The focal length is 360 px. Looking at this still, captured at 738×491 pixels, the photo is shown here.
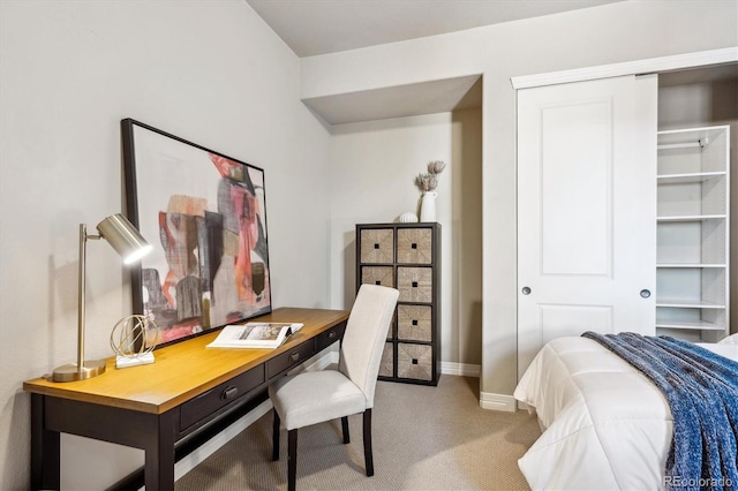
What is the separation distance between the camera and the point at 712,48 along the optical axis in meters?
2.26

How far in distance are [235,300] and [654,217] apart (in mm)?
2660

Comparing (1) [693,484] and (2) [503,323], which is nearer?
(1) [693,484]

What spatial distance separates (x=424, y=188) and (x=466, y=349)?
1525 mm

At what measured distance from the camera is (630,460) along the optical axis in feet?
3.76

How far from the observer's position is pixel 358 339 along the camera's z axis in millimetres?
1948

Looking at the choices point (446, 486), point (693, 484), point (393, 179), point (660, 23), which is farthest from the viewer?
point (393, 179)

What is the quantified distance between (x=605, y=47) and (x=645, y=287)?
5.27 ft

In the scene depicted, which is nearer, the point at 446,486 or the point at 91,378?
the point at 91,378

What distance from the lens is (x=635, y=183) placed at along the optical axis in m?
2.38

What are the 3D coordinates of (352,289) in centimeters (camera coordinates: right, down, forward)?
(-17, 45, 368)

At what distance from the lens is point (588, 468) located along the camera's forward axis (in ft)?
3.83

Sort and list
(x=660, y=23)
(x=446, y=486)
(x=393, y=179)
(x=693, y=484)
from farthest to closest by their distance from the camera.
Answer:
(x=393, y=179)
(x=660, y=23)
(x=446, y=486)
(x=693, y=484)

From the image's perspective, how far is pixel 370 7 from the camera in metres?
2.45

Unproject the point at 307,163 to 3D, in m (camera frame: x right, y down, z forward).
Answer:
(-0.54, -0.73, 3.22)

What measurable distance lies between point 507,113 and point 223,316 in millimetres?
2316

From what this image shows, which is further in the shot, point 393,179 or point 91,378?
point 393,179

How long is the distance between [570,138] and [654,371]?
65.9 inches

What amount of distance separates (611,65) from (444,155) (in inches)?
54.5

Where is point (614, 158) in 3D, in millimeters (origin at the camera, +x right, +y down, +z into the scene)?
(1619, -575, 2410)

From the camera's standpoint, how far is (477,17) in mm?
2559

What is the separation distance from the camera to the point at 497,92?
103 inches

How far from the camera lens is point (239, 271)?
2146 millimetres
